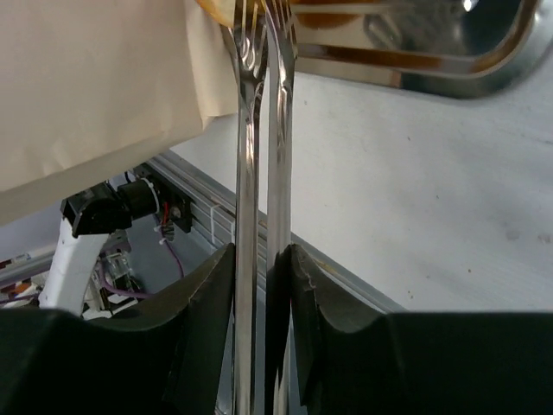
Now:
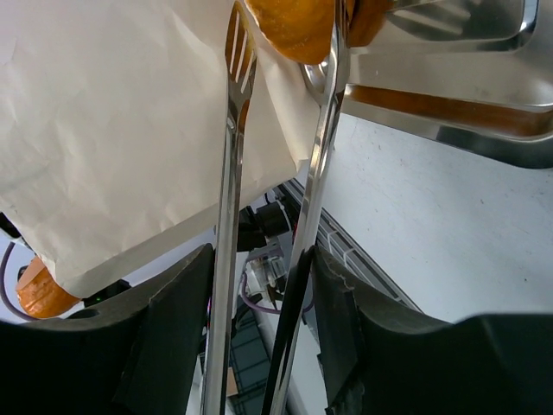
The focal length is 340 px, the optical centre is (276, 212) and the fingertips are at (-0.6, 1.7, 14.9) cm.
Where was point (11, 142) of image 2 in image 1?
out of view
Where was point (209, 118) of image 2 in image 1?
[125, 45]
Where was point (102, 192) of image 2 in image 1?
out of view
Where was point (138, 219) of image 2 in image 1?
[14, 153]
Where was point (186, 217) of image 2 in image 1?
[80, 161]
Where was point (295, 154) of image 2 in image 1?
[205, 110]
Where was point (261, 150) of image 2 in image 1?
[173, 98]
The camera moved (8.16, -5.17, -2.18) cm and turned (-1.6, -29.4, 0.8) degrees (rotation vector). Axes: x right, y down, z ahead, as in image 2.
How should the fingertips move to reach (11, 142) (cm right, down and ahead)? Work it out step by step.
Same point in image 1: out of view, so can't triangulate
Estimated depth ~ 26.8 cm
Right of the camera ~ -21.2 cm
Down from the camera ~ -5.7 cm
Offset = (right, down, depth) - fingertips = (-21.2, -5.7, 26.8) - (-0.6, 1.7, 14.9) = (-20.6, -7.4, 11.9) cm
Is that point where the fingertips would close? no
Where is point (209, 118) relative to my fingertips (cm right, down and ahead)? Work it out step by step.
Same point in image 1: (125, 45)
Lens distortion: small
Without the rotation = (125, 45) rotated by (1.6, 29.4, -0.8) degrees = (306, 48)
Disparity in x = 306 - 209 = 97 px
Pixels from centre = 306 - 276 = 30 px
Depth = (focal length * move right - pixels from centre * move ahead) / disparity = (340 * 8.16 - 30 * (-2.18)) / 97 = (2774.4 - (-65.4)) / 97 = 2839.8 / 97 = 29.3 cm
Right of the camera = (x - centre x) * depth / focal length = (209 - 276) * 29.3 / 340 = -5.8 cm
Down from the camera = (y - centre y) * depth / focal length = (118 - 212) * 29.3 / 340 = -8.1 cm
Offset = (right, down, depth) - fingertips = (-5.8, -8.1, 29.3) - (-0.6, 1.7, 14.9) = (-5.2, -9.8, 14.4) cm
Is that point where the fingertips would close? no
